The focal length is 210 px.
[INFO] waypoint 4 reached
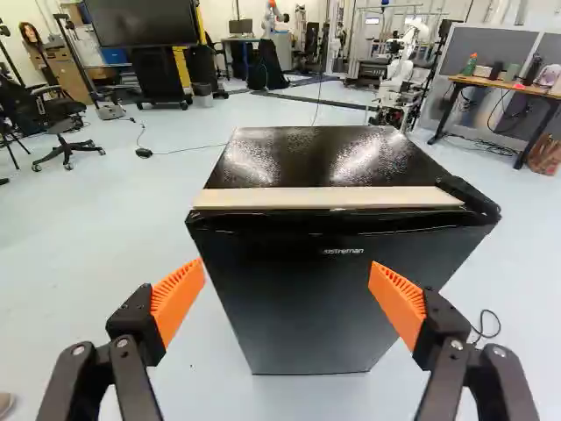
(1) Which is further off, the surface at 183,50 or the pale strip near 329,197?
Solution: The surface at 183,50.
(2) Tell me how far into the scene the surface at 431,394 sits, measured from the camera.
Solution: 8.2 cm.
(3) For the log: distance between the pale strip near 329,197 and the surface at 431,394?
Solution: 29.4 cm.
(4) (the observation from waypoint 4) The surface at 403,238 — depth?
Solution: 33.5 cm.
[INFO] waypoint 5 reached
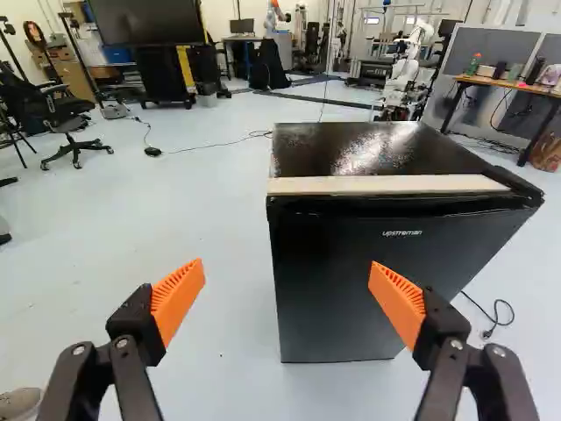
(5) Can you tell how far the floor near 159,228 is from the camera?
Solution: 144.7 cm.
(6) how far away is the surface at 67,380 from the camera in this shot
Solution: 8.3 cm.
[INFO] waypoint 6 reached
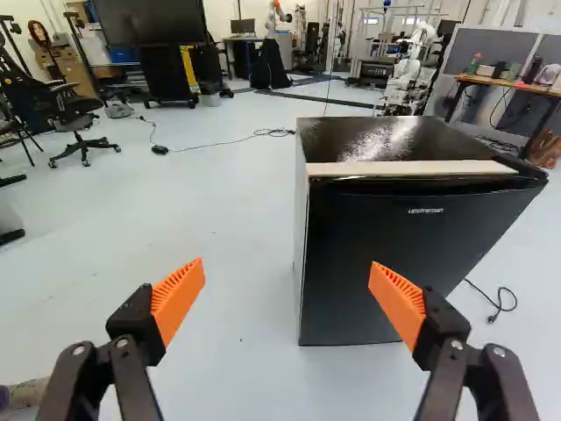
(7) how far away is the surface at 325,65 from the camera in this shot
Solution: 674.1 cm.
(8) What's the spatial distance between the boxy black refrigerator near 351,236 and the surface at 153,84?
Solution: 471.4 cm.
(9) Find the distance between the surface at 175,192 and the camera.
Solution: 178.9 cm.
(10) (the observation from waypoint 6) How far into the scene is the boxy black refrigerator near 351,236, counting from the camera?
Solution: 46.7 cm.
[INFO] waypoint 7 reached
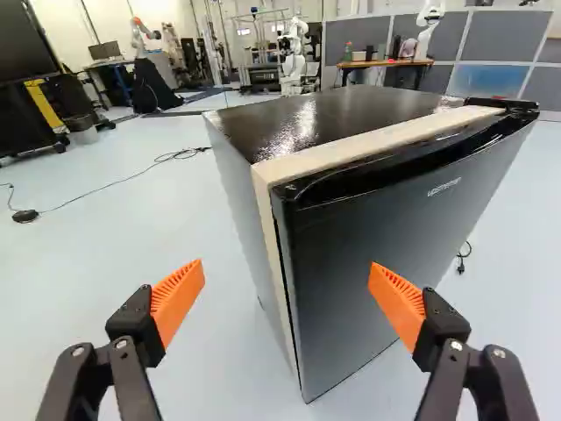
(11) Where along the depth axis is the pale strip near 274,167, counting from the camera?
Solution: 22.9 cm.
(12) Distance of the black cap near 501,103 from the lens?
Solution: 35.3 cm.
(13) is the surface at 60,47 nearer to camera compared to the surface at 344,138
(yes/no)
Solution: No.
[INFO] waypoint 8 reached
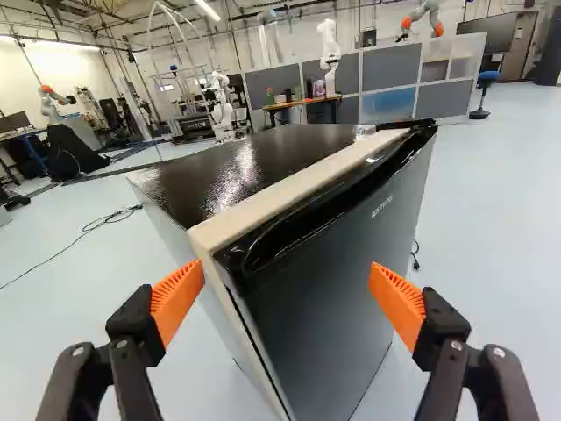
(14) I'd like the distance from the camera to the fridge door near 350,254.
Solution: 28.6 cm.
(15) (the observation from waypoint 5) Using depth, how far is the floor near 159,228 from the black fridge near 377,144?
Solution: 147.4 cm.
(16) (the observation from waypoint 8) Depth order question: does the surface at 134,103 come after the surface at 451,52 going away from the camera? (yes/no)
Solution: Yes.
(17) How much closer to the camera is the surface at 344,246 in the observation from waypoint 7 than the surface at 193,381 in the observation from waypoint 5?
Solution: 53.7 cm.
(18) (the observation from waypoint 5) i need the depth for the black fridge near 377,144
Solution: 52.1 cm.
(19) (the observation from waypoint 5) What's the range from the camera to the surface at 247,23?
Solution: 510.3 cm.
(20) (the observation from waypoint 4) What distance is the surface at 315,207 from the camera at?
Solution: 33.8 cm.
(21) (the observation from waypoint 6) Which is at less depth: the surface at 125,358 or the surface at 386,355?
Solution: The surface at 125,358.
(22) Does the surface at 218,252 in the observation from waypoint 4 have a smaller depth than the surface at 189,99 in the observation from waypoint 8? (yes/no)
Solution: Yes.
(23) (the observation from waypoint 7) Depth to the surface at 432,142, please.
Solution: 27.3 cm.
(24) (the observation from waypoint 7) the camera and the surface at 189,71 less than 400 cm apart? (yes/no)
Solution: No.
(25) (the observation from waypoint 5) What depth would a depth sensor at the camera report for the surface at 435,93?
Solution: 278.3 cm.
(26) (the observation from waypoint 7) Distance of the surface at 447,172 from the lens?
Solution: 27.5 cm.
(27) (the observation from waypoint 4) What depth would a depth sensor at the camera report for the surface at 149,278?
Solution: 114.8 cm.
